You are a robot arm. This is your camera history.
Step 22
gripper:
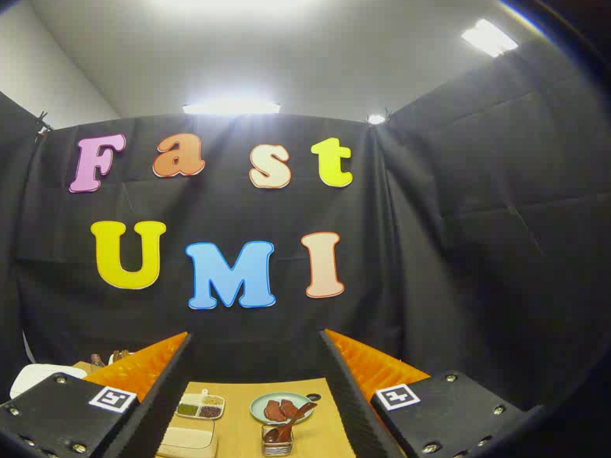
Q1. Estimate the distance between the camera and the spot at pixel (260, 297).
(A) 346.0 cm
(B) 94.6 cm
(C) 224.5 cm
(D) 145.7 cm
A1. B

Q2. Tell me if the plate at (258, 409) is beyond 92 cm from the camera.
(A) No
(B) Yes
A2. A

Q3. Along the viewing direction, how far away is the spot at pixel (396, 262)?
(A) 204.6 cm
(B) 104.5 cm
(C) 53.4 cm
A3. B

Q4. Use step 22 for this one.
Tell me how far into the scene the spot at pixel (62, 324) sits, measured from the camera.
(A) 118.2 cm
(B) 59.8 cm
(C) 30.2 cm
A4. B

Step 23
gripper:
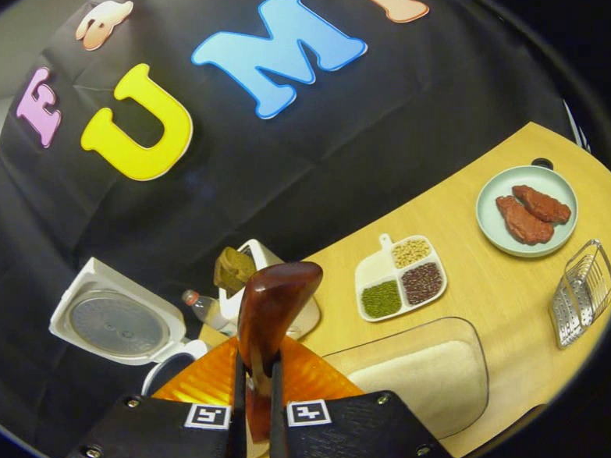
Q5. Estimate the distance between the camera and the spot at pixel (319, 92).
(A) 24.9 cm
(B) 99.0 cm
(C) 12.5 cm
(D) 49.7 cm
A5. D

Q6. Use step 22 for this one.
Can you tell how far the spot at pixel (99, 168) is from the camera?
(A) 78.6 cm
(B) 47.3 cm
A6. A

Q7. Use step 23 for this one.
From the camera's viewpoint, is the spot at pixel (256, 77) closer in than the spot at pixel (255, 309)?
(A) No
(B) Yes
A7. A

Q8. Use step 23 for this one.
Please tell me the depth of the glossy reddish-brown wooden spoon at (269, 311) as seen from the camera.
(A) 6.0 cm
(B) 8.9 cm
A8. B

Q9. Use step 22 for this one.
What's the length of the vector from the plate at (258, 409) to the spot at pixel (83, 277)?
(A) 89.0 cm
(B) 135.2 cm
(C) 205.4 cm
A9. A

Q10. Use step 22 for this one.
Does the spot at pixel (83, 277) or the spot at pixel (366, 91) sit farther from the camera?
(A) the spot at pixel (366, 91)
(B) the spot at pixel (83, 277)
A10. A

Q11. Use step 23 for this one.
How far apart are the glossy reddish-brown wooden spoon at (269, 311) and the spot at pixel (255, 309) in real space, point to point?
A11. 0.5 cm

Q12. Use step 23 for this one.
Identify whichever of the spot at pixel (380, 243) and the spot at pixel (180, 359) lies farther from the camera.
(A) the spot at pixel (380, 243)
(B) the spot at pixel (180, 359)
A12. A

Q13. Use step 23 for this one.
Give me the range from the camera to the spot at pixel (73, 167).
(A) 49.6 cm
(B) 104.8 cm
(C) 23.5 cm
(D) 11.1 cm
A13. A

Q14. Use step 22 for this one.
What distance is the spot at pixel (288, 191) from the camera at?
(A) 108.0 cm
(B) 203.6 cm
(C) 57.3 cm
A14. A

